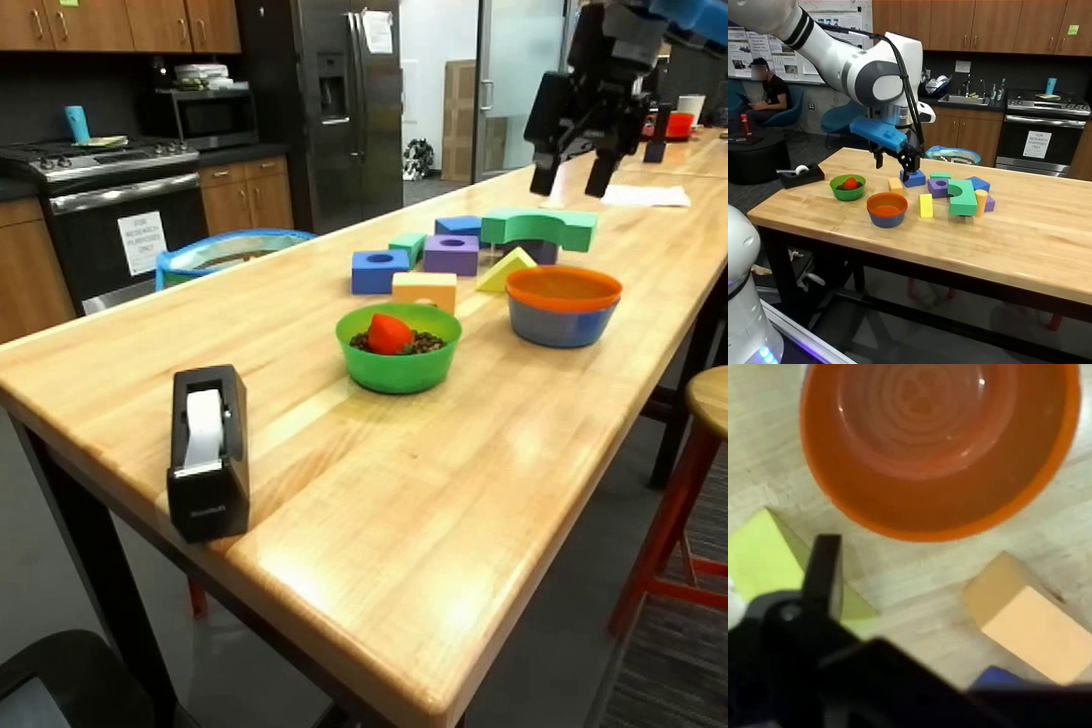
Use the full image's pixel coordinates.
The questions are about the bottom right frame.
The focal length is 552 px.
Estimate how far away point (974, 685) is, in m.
0.371
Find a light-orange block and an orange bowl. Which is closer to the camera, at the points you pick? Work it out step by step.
Light-orange block: pixel (1045, 635), depth ~ 31.1 cm
Orange bowl: pixel (929, 398), depth ~ 27.7 cm
Depths: 27.7 < 31.1
Closer to the camera: orange bowl
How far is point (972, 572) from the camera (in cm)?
33.6
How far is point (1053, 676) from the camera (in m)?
0.326
